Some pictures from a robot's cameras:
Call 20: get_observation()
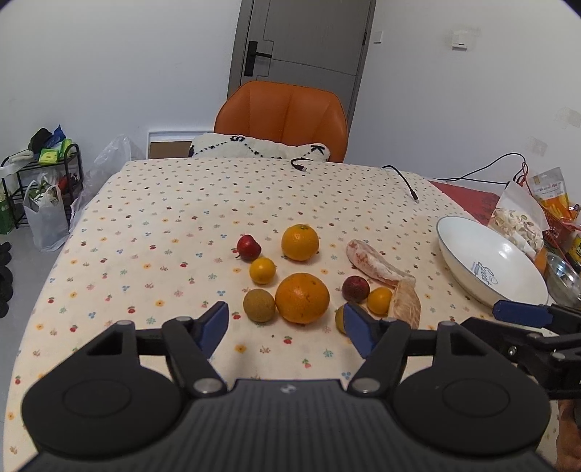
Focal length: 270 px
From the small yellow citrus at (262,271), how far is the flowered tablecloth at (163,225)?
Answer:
0.146 m
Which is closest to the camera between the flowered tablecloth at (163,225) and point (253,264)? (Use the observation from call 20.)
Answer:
Point (253,264)
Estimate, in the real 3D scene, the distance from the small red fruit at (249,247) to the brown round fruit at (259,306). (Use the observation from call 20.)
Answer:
0.076 m
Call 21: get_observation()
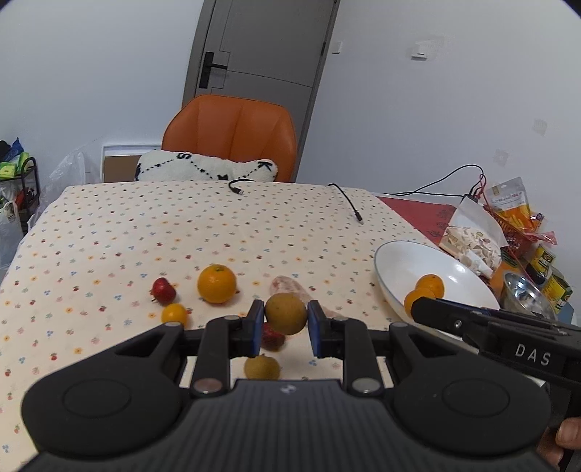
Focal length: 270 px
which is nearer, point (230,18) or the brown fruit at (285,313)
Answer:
The brown fruit at (285,313)
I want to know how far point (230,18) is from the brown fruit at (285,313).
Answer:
1.765 m
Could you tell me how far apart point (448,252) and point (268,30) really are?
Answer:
1.653 m
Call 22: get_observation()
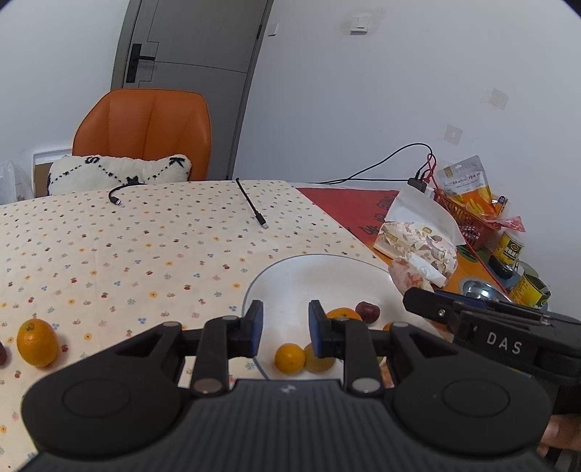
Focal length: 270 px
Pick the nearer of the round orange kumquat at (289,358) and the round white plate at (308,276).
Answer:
The round orange kumquat
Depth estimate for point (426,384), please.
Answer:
0.055 m
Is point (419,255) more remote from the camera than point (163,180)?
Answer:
No
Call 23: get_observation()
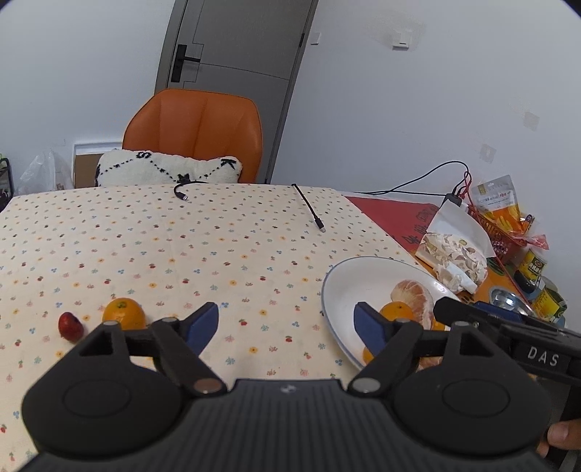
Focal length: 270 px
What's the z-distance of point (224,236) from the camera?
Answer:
0.368 m
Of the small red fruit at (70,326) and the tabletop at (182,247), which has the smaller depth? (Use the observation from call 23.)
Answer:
The small red fruit
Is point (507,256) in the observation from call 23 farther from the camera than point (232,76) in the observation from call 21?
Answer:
No
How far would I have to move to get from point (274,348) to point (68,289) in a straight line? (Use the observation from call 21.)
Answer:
0.224 m
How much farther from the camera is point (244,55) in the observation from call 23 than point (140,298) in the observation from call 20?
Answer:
1.152 m
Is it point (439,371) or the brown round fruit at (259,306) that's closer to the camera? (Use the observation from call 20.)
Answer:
Point (439,371)
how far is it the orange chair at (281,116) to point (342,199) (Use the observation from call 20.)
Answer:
0.647 m
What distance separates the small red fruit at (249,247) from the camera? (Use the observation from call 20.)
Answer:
0.263 m
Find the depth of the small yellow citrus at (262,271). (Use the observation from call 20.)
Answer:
0.238 m
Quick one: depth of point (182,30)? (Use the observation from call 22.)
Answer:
1.109 m
